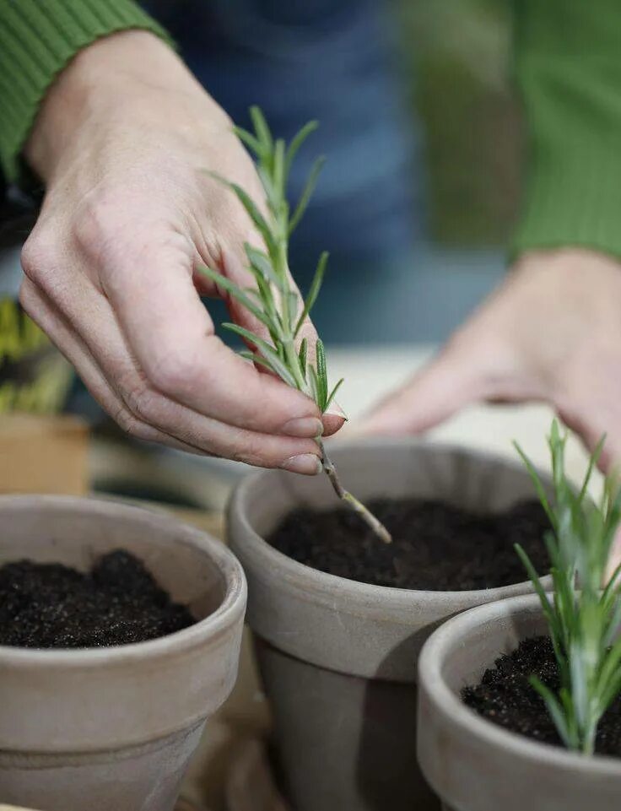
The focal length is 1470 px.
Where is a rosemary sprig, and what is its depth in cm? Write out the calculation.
Pixel: (278, 286)
Edge pixels: (251, 107), (383, 539)
Span in pixels = √((383 − 251)² + (539 − 107)²) = 452 px
Real span ≈ 15.1 cm
Depth = focal length × real span ÷ span in pixels = 1470 × 15.1 ÷ 452 = 49.1 cm
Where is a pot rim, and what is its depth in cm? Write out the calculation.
Pixel: (348, 584)
Edge pixels: (229, 528), (548, 576)
Span in pixels = √((548 − 229)² + (576 − 528)²) = 323 px
Real span ≈ 11.1 cm
Depth = focal length × real span ÷ span in pixels = 1470 × 11.1 ÷ 323 = 50.5 cm
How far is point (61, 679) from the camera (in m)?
0.43
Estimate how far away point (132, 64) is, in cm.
56.5
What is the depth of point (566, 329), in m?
0.72
